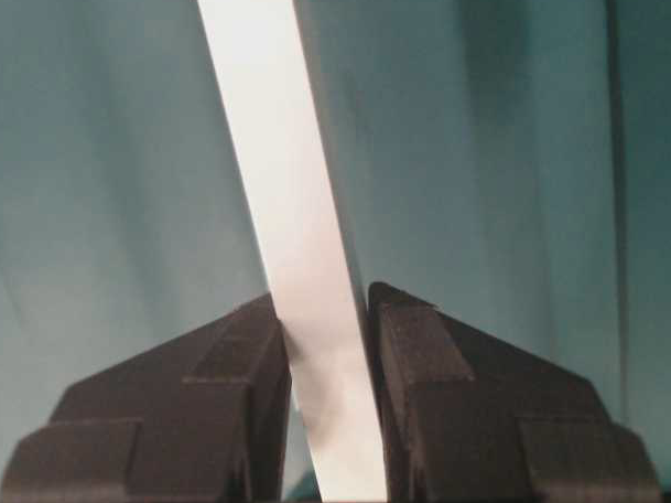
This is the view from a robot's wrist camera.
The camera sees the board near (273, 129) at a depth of 12.2 centimetres.
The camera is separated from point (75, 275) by 39.4 centimetres.
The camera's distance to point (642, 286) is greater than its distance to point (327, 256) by 26.6 centimetres.
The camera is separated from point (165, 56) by 35.5 centimetres.
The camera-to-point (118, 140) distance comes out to 36.9 centimetres.
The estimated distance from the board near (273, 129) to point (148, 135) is 26.4 centimetres.
